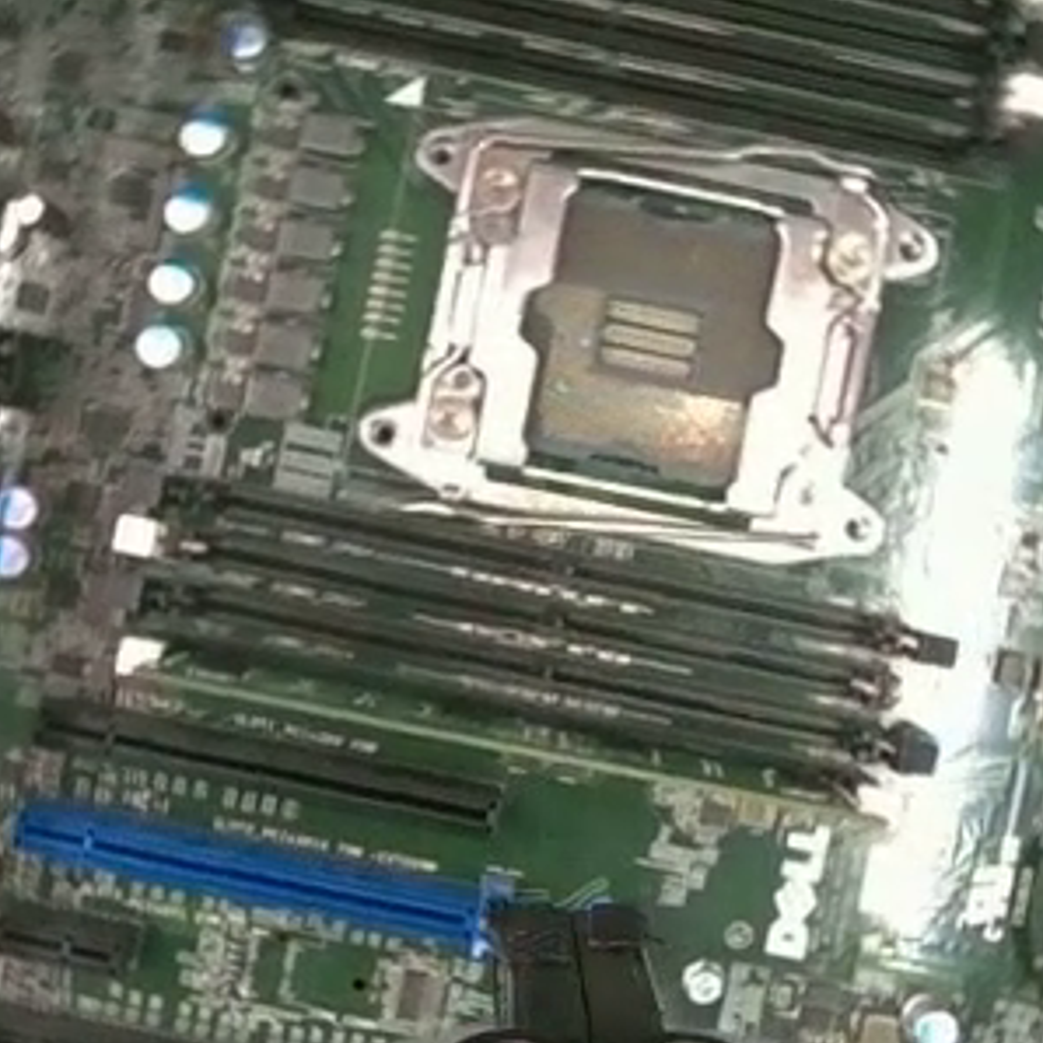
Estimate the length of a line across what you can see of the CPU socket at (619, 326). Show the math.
Physical size ≈ 8.4 cm
Endpoints: (439, 289), (861, 376)
Size in pixels = √((861 − 439)² + (376 − 289)²) = 431 px
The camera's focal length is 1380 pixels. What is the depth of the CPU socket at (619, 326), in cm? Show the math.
Distance from the camera = focal length × physical size / size in pixels = 1380 × 8.4 / 431 = 26.9 cm
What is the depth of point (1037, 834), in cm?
26.9
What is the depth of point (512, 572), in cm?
26.8
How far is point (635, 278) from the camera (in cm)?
26.9
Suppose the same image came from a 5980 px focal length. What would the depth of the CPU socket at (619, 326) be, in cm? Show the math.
Distance from the camera = focal length × physical size / size in pixels = 5980 × 8.4 / 431 = 116.5 cm
